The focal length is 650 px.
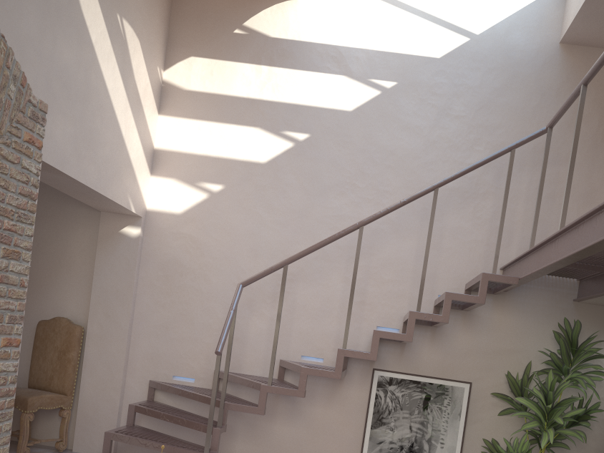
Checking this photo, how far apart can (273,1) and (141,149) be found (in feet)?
5.93

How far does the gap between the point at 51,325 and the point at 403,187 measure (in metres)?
3.46

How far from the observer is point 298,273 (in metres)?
6.05

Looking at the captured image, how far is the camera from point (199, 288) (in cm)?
612

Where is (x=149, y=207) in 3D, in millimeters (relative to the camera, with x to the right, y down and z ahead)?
(-1399, -148, 6306)

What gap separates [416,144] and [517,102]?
0.97 metres

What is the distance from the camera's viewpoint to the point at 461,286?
586cm

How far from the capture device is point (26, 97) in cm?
423

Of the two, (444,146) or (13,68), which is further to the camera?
(444,146)

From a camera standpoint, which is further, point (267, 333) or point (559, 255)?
point (267, 333)

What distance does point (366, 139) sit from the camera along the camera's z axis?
6199 millimetres

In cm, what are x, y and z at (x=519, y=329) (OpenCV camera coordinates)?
(197, 90, 573)

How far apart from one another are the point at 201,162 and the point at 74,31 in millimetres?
1752

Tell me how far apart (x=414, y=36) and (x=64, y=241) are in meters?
3.70

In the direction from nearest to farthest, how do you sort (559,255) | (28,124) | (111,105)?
1. (559,255)
2. (28,124)
3. (111,105)

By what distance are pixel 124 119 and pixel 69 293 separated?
68.1 inches

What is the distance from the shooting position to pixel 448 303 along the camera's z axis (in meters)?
4.95

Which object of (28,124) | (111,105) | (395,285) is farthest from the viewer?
(395,285)

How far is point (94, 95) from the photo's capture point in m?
5.15

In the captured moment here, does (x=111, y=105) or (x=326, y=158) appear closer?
(x=111, y=105)

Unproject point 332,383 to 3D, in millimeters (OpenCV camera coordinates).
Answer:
(272, 1422, 5827)

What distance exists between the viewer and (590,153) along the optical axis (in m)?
5.96

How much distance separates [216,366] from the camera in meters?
4.65
